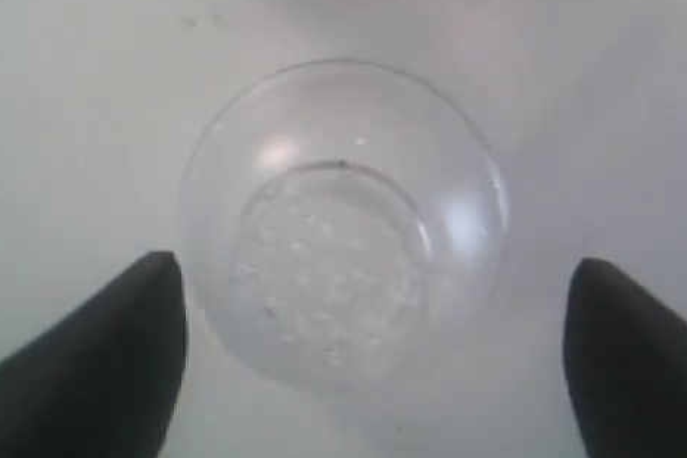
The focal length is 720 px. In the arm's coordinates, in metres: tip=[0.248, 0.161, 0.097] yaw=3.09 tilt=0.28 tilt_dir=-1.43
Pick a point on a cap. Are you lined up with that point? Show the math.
Cap: pixel (345, 224)
Where the gripper would land: (385, 227)
Error right in the picture ≈ -0.012 m
Error up in the picture ≈ 0.000 m
Picture right, in the arm's axes = (cos(yaw), sin(yaw)) = (cos(3.09), sin(3.09)) = (-0.999, 0.052)
Picture up, in the arm's axes = (-sin(yaw), cos(yaw)) = (-0.052, -0.999)
Move = error right * picture right + error up * picture up = -0.012 * (-0.999, 0.052) + 0.000 * (-0.052, -0.999) = (0.012, -0.001) m
Goal = tip + move = (0.248, 0.161) + (0.012, -0.001) = (0.260, 0.160) m
Distance to move = sqrt(0.012^2 + (-0.001)^2) = 0.012 m
Lined up (within 0.02 m)? 0.012 < 0.02, so yes
